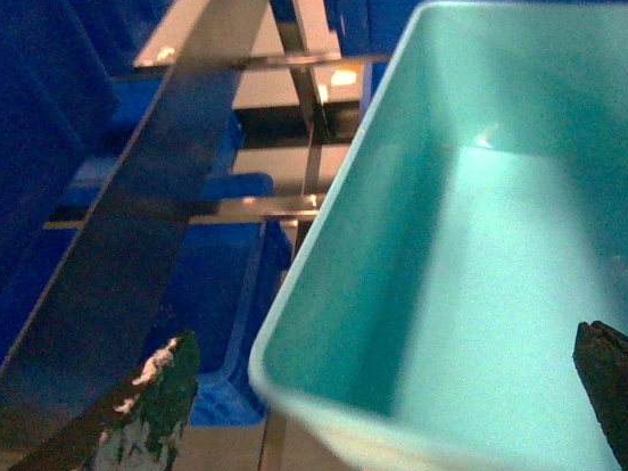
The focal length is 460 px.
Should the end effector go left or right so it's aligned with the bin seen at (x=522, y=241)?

Right

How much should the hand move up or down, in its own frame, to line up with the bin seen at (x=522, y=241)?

8.5 centimetres down

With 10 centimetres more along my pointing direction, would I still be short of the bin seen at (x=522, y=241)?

Yes

